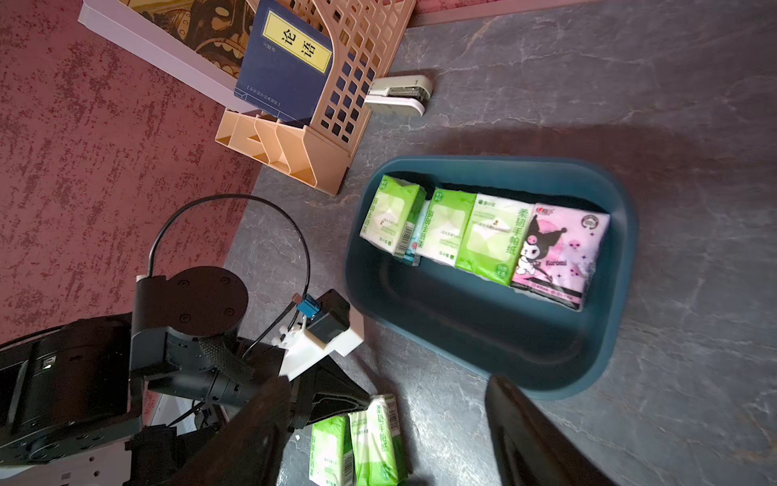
Is the green-and-white packet at 378,448 beyond where the jaws end up after a 7 inches advance along their pointing direction? (Y/N) N
Is the separation between the pink packet at 559,250 and the tool tip below 10 inches? (Y/N) Y
my fingertips and the blue book: how far apart? Roughly is fine. 17 inches
For the fingers to point straight at the green-and-white packet at 378,448, how much horizontal and vertical travel is needed? Roughly is fine. 0 inches to the left / 9 inches down
